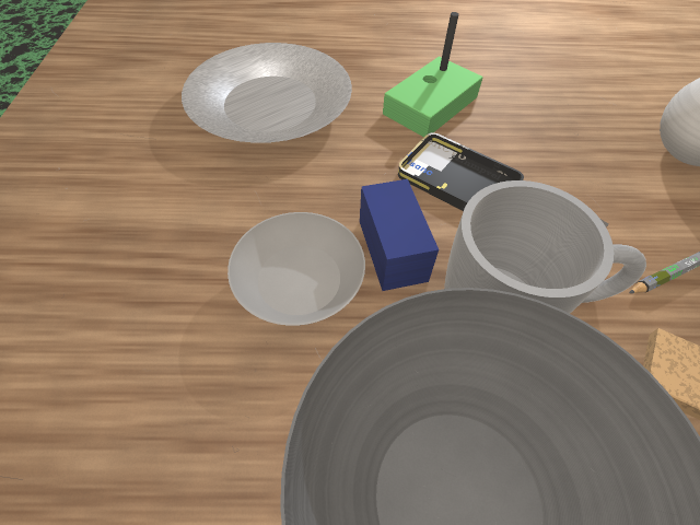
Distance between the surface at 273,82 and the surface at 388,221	22.0 centimetres
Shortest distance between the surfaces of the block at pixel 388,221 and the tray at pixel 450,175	3.1 centimetres
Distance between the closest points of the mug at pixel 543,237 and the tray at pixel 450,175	3.5 centimetres
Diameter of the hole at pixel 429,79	1.2 centimetres
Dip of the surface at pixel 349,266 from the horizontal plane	46 deg
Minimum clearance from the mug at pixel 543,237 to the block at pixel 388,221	0.7 centimetres
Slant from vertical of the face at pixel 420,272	0 deg
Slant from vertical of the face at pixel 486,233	4 deg
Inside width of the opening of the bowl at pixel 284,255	8.2 centimetres
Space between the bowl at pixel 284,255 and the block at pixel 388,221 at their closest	0.9 centimetres
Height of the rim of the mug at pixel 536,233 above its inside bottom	7.0 centimetres
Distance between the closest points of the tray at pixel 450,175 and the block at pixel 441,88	0.5 centimetres
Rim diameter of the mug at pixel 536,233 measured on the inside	6.5 centimetres
